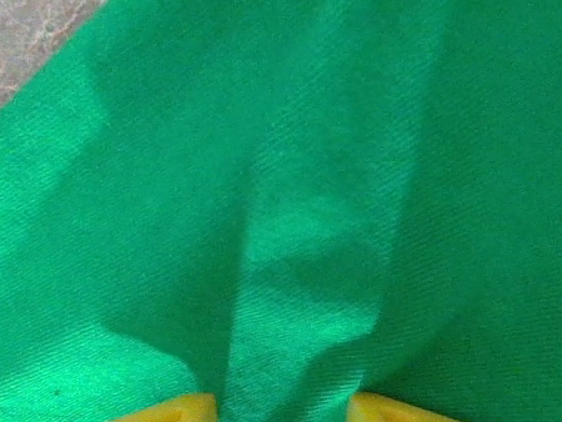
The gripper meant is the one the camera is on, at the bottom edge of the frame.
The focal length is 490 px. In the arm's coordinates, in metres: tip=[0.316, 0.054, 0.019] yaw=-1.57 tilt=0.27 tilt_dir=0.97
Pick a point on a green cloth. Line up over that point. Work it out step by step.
Green cloth: at (322, 169)
Spot straight below the gripper: (281, 414)
Offset right in the image ≈ 0.007 m
Offset up in the image ≈ 0.047 m
Image right, in the arm's axes = (cos(yaw), sin(yaw)) = (cos(-1.57), sin(-1.57)) = (0.001, -1.000)
Image up, in the arm's axes = (-sin(yaw), cos(yaw)) = (1.000, 0.001)
Move = offset right × image right + offset up × image up = 0.007 × (0.001, -1.000) + 0.047 × (1.000, 0.001) = (0.047, -0.007) m
Goal = tip + move = (0.316, 0.054) + (0.047, -0.007) = (0.363, 0.047) m
Length of the move = √(0.047² + (-0.007)²) = 0.048 m
Lined up to begin with (within 0.02 m)? 0.048 ≥ 0.02, so no
